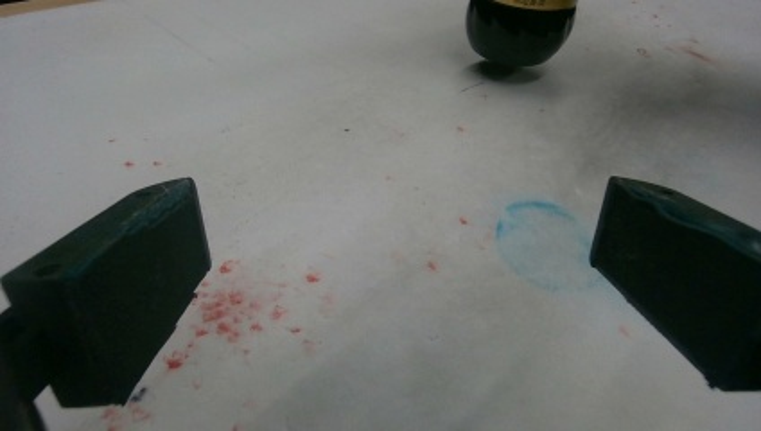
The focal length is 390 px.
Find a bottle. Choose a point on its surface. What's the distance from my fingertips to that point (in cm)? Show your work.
Where the fingertips would meet: at (397, 198), depth ≈ 10.8 cm
Bottle: at (519, 29), depth ≈ 23.5 cm
Ahead = object depth - fingertip depth = 23.5 - 10.8 = 12.7 cm
Right of the fingertips ≈ 7.9 cm
Down from the fingertips ≈ -10.8 cm
Distance = √(ahead² + right² + down²) = √(12.7² + 7.9² + (-10.8)²) = 18.4 cm
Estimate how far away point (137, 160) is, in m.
0.185
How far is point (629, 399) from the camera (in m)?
0.122
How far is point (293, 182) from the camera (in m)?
0.181
